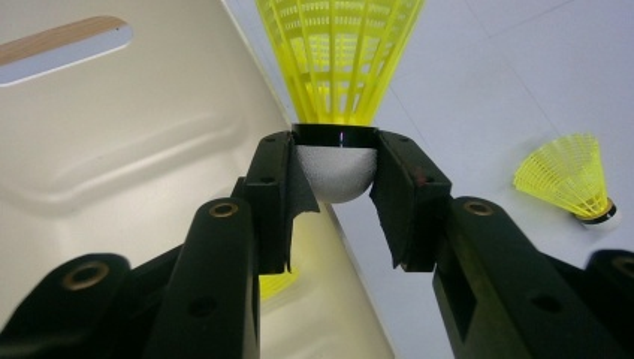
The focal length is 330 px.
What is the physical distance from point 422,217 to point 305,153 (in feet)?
0.140

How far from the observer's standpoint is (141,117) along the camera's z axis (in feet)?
0.812

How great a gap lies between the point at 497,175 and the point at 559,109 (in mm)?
97

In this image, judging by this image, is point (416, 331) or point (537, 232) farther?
point (537, 232)

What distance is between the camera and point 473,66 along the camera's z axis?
0.309 metres

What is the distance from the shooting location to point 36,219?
0.240m

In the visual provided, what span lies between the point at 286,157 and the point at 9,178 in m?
0.247

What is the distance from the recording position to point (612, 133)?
0.992 feet

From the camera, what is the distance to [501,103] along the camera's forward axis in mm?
302

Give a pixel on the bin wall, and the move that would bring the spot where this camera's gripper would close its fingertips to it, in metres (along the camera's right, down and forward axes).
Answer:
[135, 157], offset (-0.150, -0.013, 0.150)

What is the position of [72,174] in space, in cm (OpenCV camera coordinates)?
(-18.9, -0.4, 24.9)

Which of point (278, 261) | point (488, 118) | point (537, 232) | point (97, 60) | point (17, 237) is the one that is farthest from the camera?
point (488, 118)

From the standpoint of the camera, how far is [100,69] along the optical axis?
7.68 inches

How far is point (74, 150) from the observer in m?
0.243

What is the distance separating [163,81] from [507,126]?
292 millimetres

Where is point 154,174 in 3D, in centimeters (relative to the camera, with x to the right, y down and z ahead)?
(-12.9, -0.4, 25.6)

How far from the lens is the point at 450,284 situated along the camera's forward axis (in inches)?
3.02

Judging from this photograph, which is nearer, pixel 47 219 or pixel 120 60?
pixel 120 60
